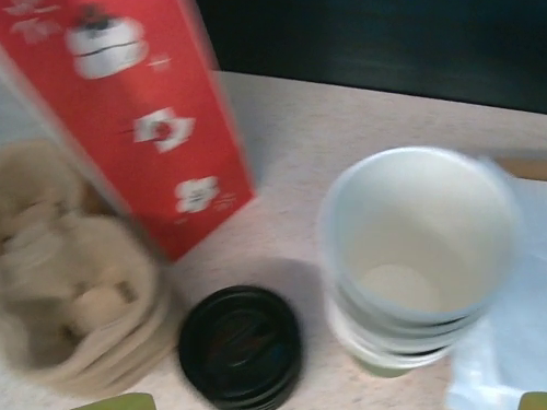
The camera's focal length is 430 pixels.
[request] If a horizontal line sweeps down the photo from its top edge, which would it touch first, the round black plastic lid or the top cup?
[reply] the top cup
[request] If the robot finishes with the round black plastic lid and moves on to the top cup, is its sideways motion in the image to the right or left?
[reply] right
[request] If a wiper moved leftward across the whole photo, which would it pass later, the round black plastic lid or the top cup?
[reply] the round black plastic lid
